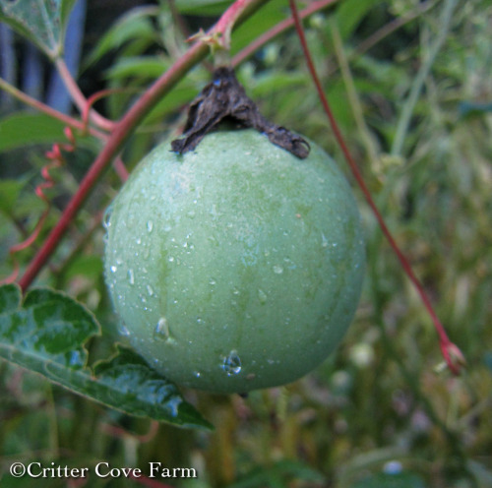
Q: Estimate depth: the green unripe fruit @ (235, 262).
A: Close to 14.0 cm.
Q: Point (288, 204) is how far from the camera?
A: 14.5 cm or so.
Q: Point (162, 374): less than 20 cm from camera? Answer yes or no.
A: Yes
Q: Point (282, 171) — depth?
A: I'd say 14.9 cm.
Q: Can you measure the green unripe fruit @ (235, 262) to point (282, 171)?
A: Estimated: 2.2 cm.
